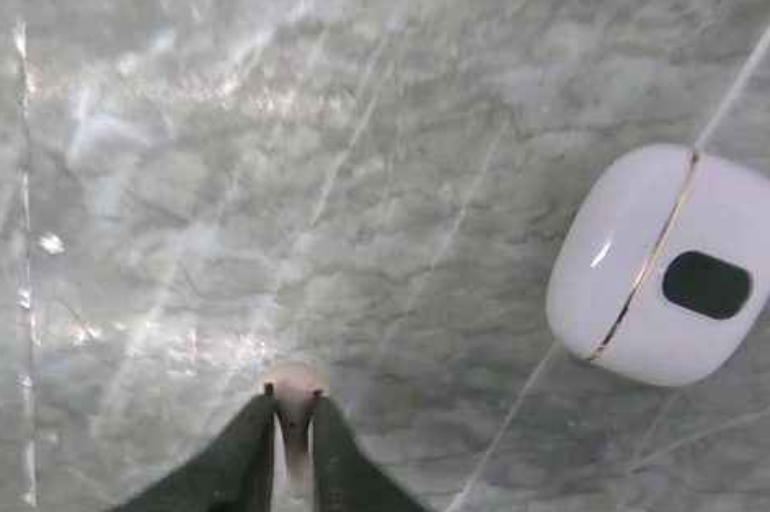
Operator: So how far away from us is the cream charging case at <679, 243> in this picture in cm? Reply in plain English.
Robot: Around 13.7 centimeters.
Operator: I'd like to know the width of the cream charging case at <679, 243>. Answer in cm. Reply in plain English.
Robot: Maybe 4.4 centimeters.
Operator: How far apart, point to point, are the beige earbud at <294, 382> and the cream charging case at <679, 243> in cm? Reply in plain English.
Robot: Close to 9.8 centimeters.
